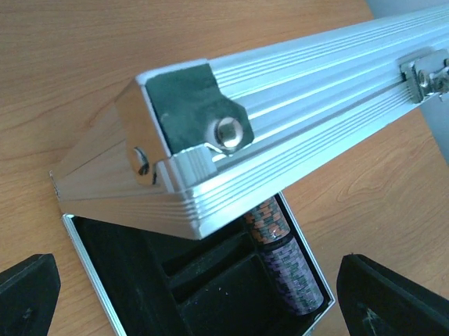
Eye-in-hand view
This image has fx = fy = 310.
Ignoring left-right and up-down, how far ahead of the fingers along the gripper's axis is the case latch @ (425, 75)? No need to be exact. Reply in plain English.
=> Around 3 cm forward.
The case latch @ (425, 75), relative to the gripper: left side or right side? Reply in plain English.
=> Right, no doubt.
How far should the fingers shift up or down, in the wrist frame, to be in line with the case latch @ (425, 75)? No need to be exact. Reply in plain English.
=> Estimate: 6 cm up.
